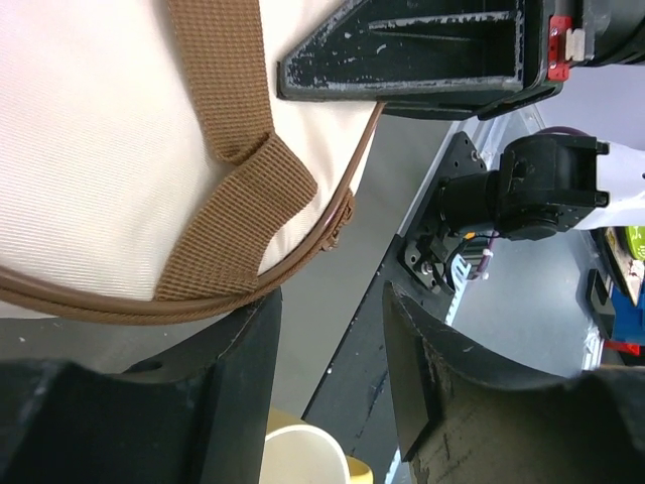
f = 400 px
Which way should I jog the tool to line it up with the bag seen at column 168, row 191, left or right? left
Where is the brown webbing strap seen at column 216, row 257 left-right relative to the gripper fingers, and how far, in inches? left 1.2
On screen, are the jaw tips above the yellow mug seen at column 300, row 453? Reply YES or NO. YES
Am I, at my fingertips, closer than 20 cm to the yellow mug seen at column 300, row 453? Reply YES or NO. YES
